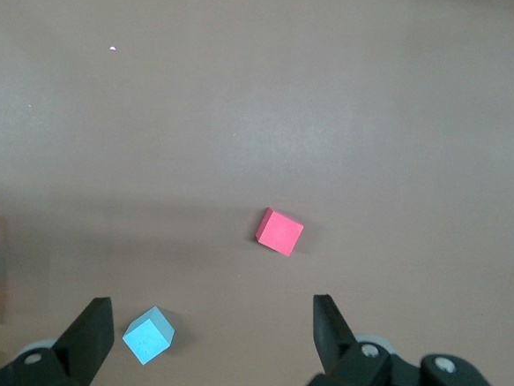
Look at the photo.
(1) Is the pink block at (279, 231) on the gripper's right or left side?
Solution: Going by the photo, right.
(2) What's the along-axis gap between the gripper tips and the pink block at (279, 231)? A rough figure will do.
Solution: Looks like 0.41 meters.
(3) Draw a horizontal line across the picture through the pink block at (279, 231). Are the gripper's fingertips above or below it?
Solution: The gripper's fingertips appear below the pink block at (279, 231) in the picture.
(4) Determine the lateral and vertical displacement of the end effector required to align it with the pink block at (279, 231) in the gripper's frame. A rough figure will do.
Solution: The gripper should go 0.09 meters right and 0.08 meters down.
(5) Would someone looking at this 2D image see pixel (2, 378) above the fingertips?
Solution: No.
